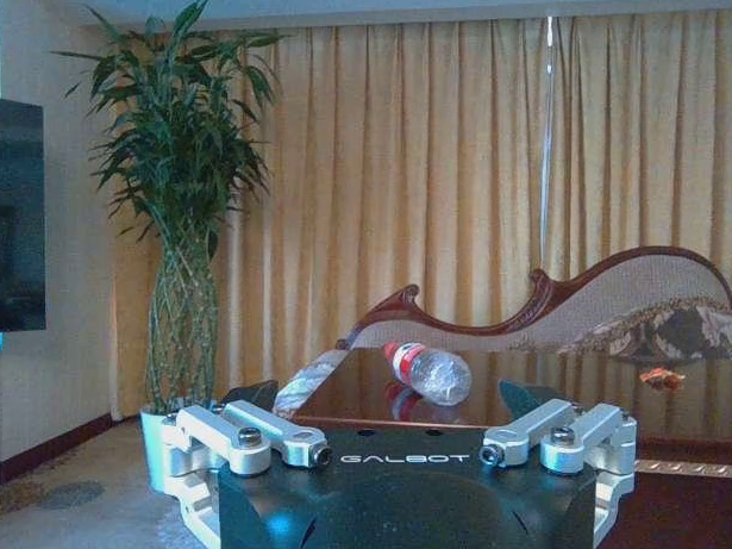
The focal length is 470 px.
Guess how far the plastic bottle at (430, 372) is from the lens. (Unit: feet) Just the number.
1.9

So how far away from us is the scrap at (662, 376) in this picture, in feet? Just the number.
2.3

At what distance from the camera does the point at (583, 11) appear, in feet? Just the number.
8.1

